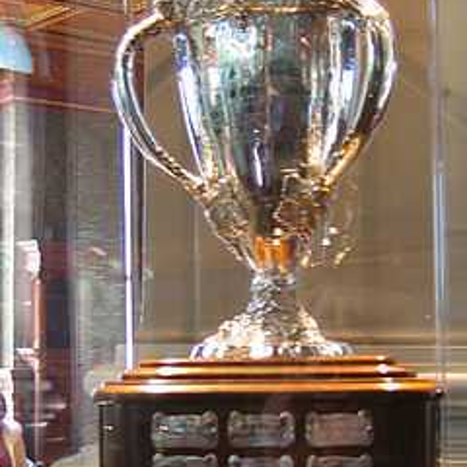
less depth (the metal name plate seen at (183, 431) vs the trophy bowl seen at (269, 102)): metal name plate
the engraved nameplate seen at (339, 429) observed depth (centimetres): 113.0
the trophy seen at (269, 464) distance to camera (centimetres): 113.6
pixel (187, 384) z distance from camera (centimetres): 114.3
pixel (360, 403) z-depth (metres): 1.126
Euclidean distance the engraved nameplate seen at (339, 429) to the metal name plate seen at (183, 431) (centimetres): 10.2
